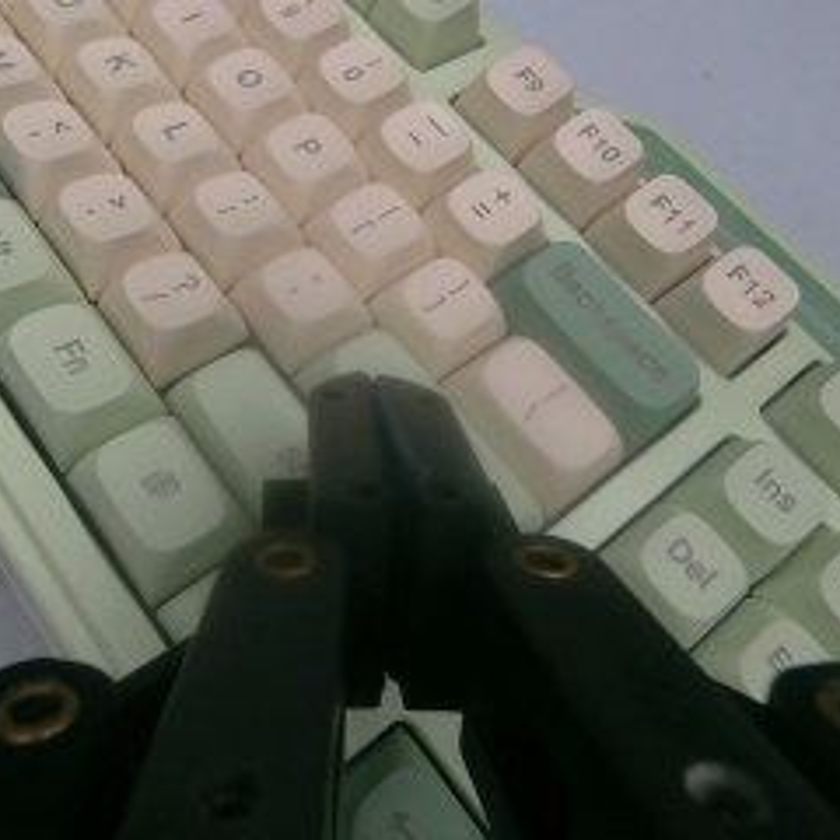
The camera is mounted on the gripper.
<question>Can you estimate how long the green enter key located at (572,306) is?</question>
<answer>approx. 0.035 m</answer>
